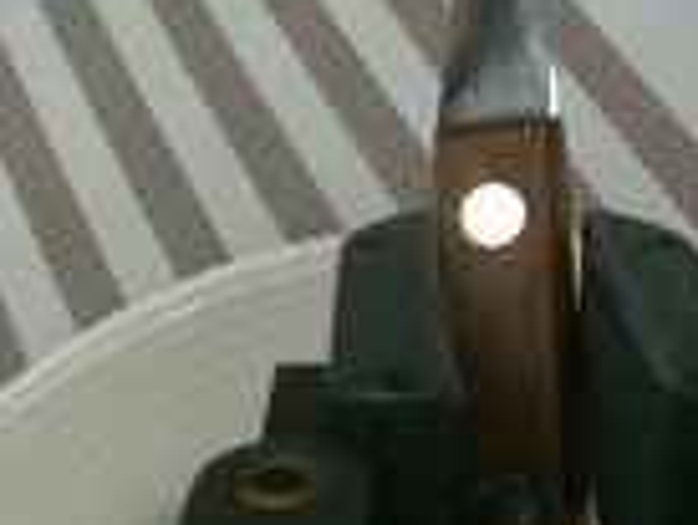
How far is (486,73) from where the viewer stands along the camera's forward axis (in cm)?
9.9

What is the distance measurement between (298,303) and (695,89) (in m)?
0.099

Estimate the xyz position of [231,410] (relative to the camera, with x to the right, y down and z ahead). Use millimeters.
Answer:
(-19, 24, 181)

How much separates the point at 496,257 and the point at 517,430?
15 millimetres

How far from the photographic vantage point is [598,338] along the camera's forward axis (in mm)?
89

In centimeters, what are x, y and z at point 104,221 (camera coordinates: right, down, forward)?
(-5.1, -0.9, 23.7)

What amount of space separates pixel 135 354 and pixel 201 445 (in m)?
0.018

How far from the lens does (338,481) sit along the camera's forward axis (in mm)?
71

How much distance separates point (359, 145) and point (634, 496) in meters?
0.161

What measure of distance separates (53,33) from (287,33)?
5.7cm

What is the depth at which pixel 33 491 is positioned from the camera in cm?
17.8

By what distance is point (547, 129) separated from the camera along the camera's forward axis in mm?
97

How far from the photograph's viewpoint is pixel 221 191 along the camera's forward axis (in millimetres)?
234

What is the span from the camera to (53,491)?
0.586 feet

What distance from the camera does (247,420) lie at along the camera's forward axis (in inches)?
7.14

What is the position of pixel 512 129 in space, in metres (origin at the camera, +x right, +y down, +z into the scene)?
(0.015, -0.012, 0.097)

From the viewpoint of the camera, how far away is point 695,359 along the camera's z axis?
76 millimetres
